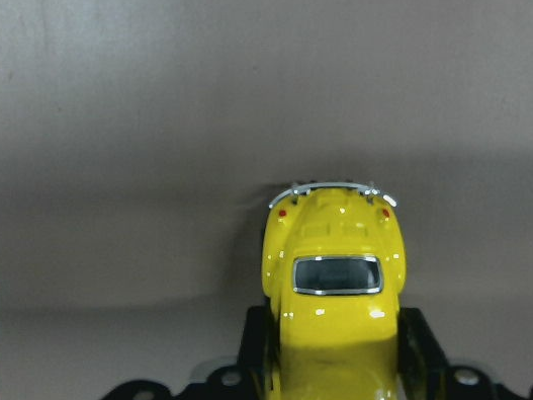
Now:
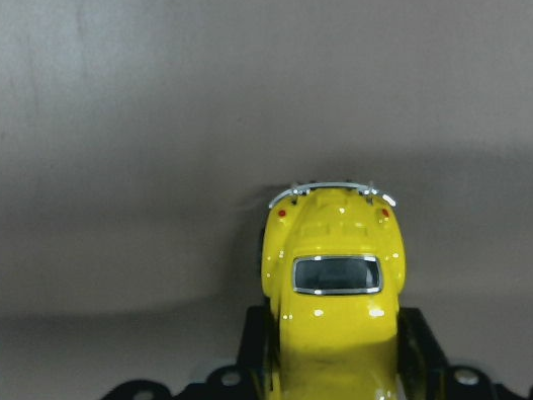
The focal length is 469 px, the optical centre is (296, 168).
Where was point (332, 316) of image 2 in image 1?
moved
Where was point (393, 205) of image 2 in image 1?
moved
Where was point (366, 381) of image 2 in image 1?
on the gripper
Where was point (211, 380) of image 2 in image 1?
on the gripper
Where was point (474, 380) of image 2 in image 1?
on the gripper
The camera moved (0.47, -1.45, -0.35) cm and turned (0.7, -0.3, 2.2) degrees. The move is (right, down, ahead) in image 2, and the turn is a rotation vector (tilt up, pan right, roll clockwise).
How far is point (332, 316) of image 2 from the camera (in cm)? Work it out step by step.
Same point in image 1: it moved, so can't triangulate
Estimated depth ≈ 13.0 cm
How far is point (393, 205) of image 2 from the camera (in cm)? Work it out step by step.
Same point in image 1: it moved, so can't triangulate
Estimated depth ≈ 16.2 cm
